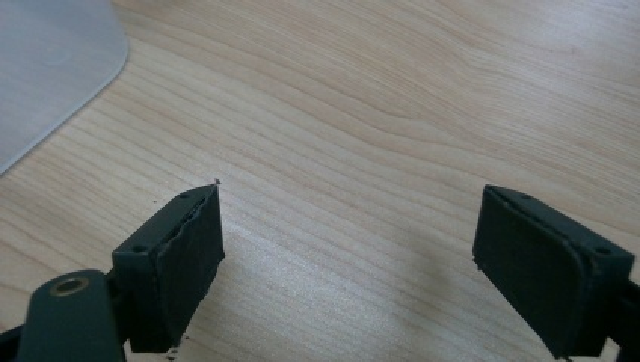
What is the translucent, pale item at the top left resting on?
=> It is resting on the light wood-grain surface.
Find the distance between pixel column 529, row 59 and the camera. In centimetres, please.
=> 16.7
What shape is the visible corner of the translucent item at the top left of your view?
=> Rounded
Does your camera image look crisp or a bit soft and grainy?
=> A bit soft and grainy
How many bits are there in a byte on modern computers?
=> Eight
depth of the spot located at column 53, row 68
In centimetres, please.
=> 13.4
